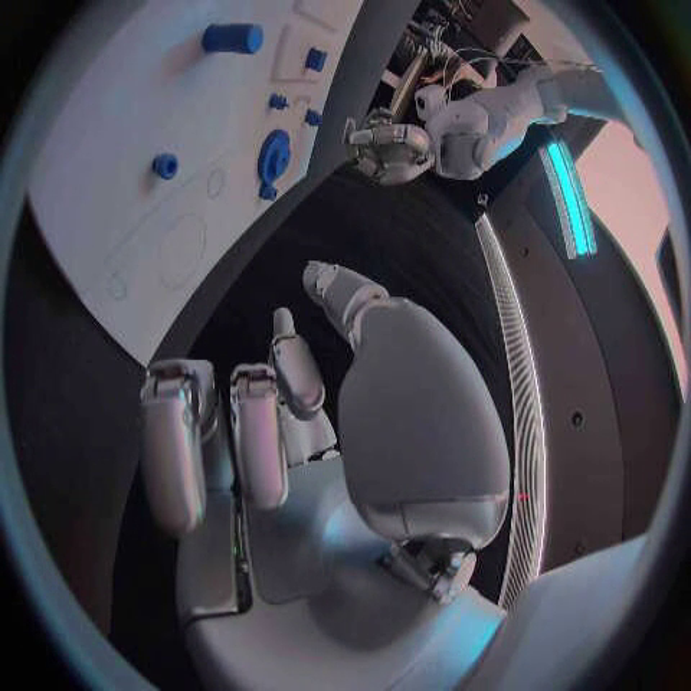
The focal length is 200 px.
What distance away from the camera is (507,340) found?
1263 millimetres

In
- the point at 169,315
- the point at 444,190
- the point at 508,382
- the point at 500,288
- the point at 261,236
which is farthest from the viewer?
the point at 444,190

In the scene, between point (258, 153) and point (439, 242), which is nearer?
point (258, 153)

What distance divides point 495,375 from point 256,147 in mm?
1538

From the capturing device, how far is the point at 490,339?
122.1cm

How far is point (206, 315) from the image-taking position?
24.0cm

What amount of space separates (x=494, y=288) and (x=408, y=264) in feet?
4.338

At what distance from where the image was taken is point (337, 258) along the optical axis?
86.2cm

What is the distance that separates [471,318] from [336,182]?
1.199m

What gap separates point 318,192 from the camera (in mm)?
1001

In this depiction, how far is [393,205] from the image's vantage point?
4.346ft

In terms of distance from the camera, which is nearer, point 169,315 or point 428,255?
point 169,315

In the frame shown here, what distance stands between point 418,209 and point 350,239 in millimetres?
1014

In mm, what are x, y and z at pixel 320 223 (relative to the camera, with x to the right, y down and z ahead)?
(-93, -488, 904)

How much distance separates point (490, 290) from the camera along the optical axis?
1.598 meters

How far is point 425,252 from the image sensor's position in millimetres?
1237

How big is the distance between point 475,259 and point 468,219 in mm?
1096

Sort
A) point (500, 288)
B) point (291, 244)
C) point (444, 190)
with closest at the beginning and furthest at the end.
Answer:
point (291, 244), point (500, 288), point (444, 190)

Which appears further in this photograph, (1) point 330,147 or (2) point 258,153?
(1) point 330,147

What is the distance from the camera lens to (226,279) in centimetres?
25.9

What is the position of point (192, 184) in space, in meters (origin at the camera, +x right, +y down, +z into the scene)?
(-0.121, -0.106, 0.112)

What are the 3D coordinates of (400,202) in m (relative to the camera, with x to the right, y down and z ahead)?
(0.515, -0.957, 1.413)

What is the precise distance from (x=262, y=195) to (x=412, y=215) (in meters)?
1.534
